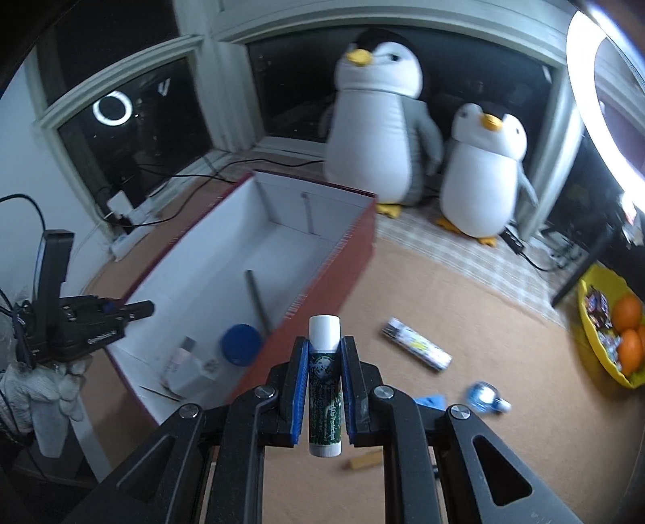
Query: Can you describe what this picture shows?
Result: A black gripper holds a small green and white tube over a brown surface with an open box, scattered small items, a yellow bowl of fruit, and two plush penguins by dark windows.
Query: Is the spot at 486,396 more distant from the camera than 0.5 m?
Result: No
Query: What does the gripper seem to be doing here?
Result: Holding a small tube, perhaps to put it in the box
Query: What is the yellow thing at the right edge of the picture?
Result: A bowl holding orange fruit and wrapped items
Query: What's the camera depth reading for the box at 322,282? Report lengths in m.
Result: About 0.214 m
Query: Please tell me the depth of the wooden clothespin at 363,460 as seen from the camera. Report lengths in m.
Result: About 0.188 m
